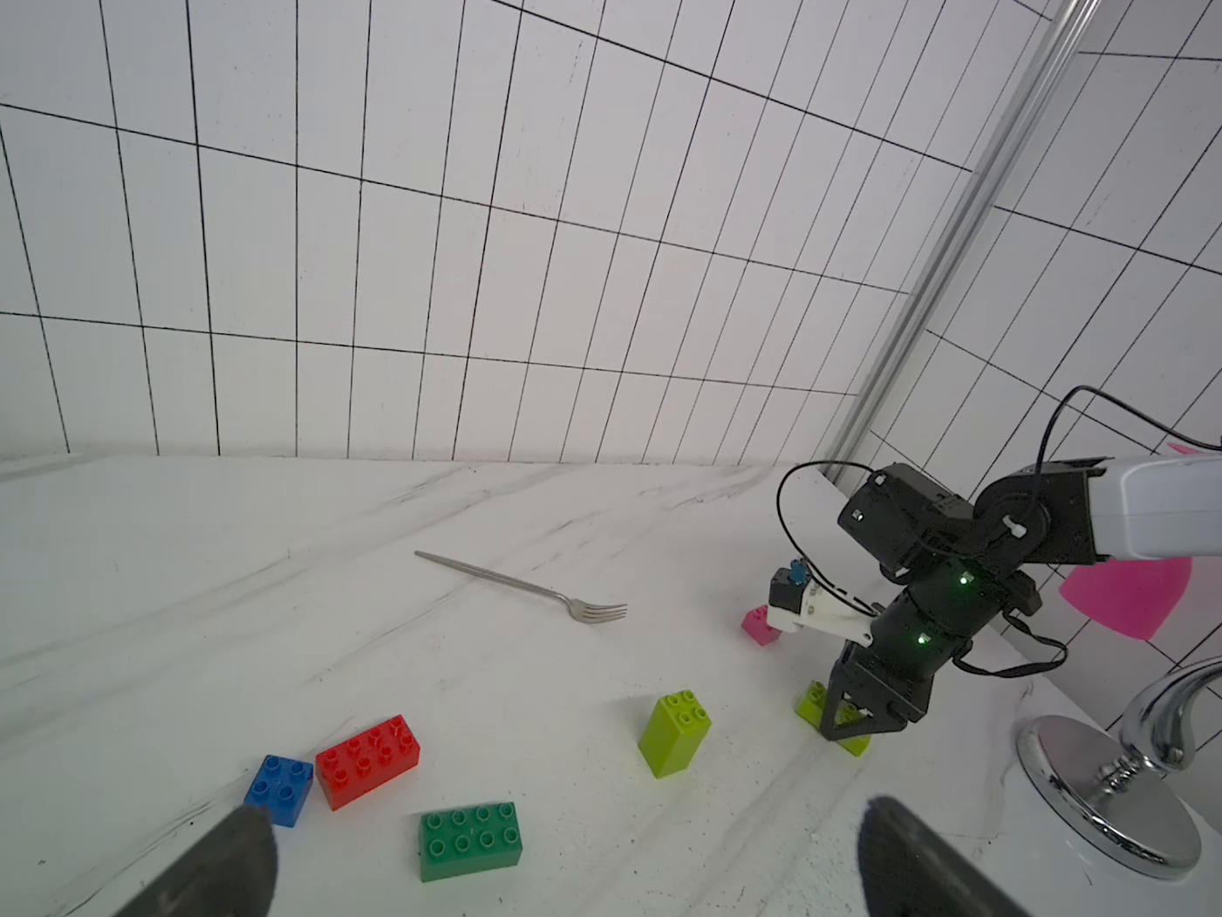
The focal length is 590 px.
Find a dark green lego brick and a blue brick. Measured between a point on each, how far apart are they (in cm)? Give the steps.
Dark green lego brick: pixel (467, 839), depth ≈ 37.0 cm
Blue brick: pixel (282, 781), depth ≈ 37.3 cm
Gap across the image ≈ 12.3 cm
Depth gap = 37.3 − 37.0 = 0.3 cm
Distance = √(gap across the image² + depth gap²) = √(12.3² + 0.3²) = 12.3 cm
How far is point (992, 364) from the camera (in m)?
0.824
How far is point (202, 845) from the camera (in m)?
0.081
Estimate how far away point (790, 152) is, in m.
0.711
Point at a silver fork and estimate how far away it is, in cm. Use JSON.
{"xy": [590, 613], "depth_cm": 57.5}
